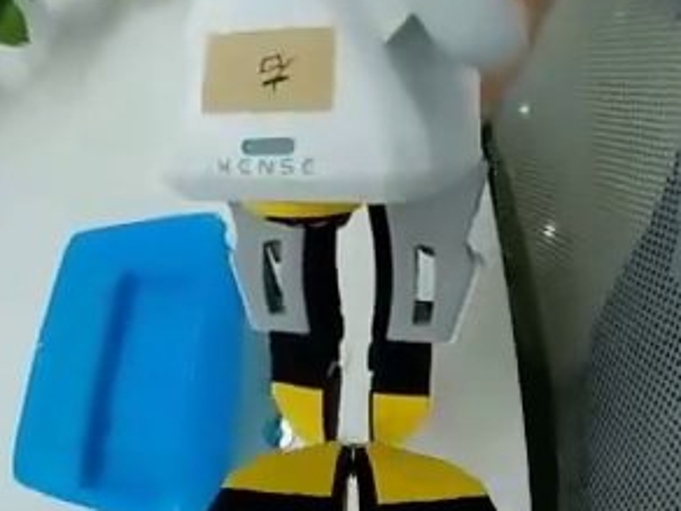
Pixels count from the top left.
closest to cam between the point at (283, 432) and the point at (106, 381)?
I'd say the point at (283, 432).

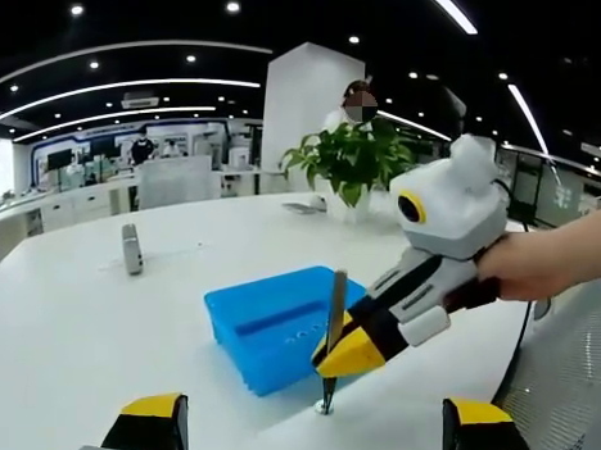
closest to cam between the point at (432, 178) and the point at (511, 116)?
I'd say the point at (432, 178).

